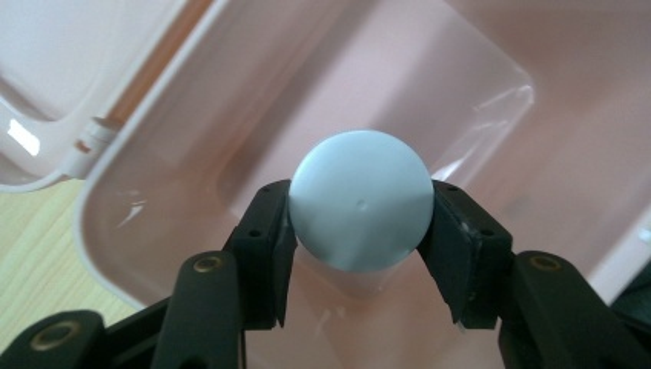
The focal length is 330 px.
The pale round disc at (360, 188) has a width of 1.6 in.
